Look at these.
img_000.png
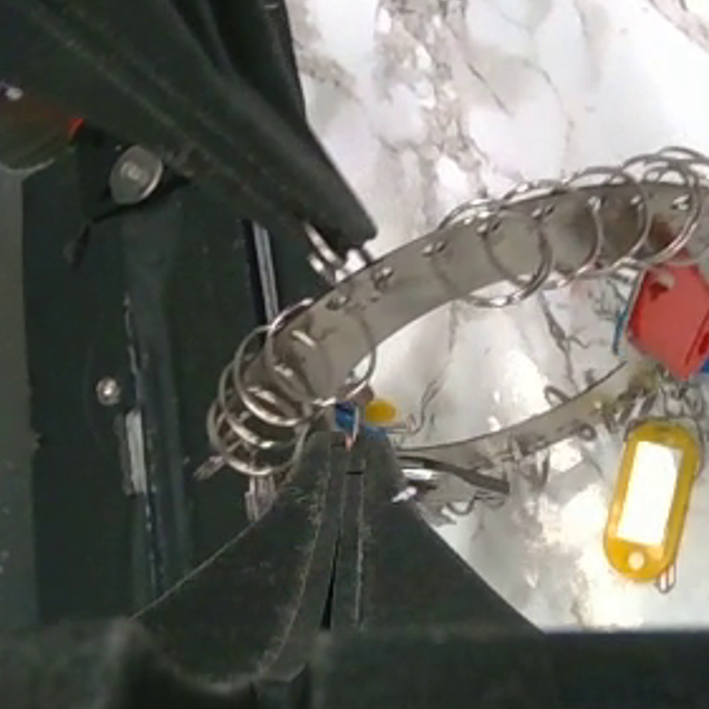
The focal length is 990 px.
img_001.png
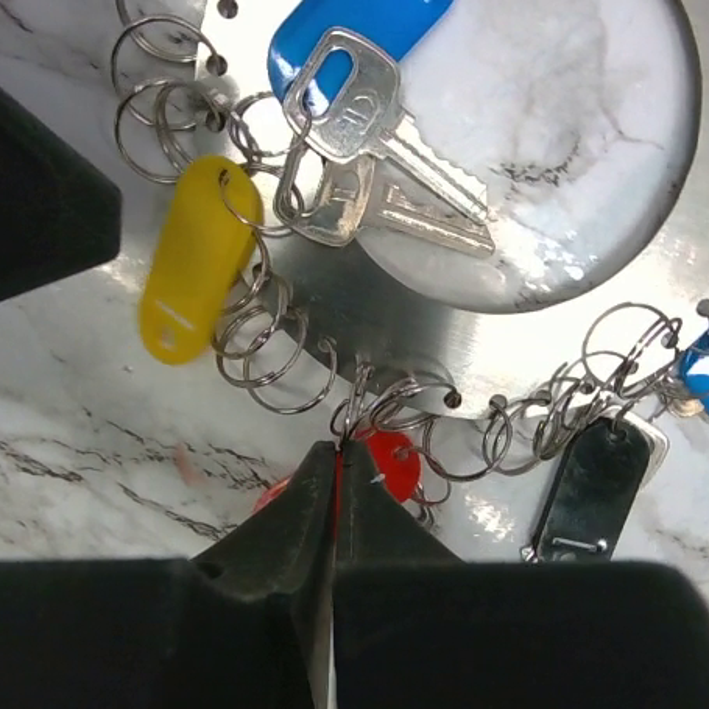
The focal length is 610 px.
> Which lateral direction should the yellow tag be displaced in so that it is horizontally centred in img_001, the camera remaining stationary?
right
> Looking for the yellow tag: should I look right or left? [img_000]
right
